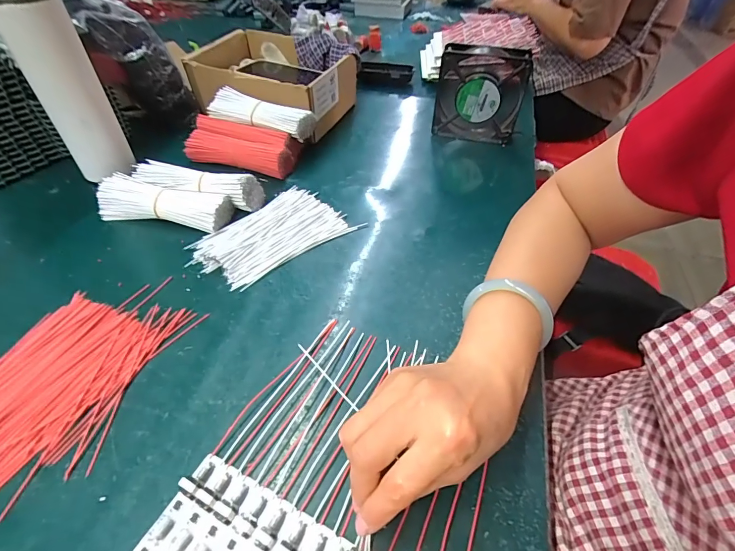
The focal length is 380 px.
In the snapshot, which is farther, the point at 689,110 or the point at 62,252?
the point at 62,252

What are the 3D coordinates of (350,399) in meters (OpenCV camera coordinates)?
(-0.013, 0.095, 0.293)

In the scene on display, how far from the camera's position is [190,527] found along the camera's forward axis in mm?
236

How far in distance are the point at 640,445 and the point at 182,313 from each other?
391 millimetres

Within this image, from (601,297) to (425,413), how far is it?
48.2cm

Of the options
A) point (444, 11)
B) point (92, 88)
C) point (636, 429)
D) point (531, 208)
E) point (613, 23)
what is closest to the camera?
point (636, 429)

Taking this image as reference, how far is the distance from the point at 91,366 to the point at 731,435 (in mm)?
419

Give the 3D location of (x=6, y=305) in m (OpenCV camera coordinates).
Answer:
(-0.341, 0.028, 0.359)

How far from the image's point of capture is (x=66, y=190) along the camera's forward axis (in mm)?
493

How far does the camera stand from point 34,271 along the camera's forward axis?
0.390 meters

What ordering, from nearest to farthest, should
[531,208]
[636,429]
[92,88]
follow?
[636,429]
[531,208]
[92,88]

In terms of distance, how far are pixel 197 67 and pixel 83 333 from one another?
45.4 centimetres

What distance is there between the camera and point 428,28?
1013 millimetres

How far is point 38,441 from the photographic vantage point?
0.271 meters

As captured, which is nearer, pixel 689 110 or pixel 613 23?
pixel 689 110

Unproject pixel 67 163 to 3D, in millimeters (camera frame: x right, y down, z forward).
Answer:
(-417, -155, 527)

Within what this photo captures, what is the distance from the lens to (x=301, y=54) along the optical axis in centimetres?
67.3

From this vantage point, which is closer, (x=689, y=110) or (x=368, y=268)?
(x=689, y=110)

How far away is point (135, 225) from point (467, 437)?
1.470 ft

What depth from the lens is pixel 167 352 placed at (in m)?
0.328

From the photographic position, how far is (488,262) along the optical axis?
0.403 metres

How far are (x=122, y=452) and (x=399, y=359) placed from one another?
21.5cm

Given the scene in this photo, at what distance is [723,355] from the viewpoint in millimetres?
182
